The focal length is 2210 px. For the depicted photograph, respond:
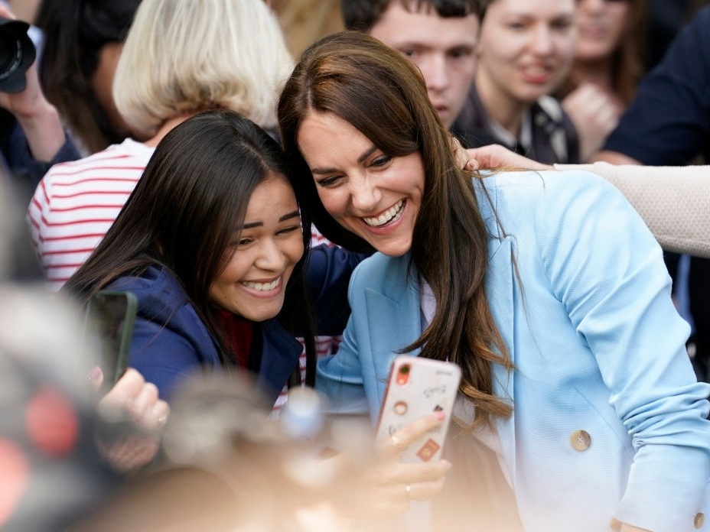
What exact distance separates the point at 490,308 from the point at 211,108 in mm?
1230

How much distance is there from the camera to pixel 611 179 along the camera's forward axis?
5.13m

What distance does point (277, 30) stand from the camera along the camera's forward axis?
601 cm

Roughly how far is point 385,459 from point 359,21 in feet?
11.7

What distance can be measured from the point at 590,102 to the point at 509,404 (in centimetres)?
392

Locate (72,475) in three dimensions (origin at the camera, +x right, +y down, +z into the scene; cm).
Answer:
(-28, 21, 220)

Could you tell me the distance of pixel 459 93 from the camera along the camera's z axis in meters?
6.91

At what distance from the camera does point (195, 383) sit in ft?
12.7

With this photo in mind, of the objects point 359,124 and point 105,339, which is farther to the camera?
point 359,124

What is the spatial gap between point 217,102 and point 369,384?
91 cm

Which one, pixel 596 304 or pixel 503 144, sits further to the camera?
pixel 503 144

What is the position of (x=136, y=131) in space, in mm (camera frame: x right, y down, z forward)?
(-676, -418, 6844)

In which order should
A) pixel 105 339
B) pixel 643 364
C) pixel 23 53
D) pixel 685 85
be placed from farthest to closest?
pixel 685 85, pixel 23 53, pixel 643 364, pixel 105 339

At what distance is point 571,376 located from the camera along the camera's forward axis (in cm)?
452

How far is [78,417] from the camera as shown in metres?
2.26

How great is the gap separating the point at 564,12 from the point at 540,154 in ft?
1.62

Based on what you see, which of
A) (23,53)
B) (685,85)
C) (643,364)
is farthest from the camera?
(685,85)

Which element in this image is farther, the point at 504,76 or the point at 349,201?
the point at 504,76

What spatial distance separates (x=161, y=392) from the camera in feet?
13.3

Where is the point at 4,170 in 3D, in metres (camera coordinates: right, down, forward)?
(-0.89, -0.24, 5.60)

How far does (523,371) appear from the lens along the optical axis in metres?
4.62

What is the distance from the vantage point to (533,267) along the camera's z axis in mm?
4629

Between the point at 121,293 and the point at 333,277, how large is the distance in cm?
240
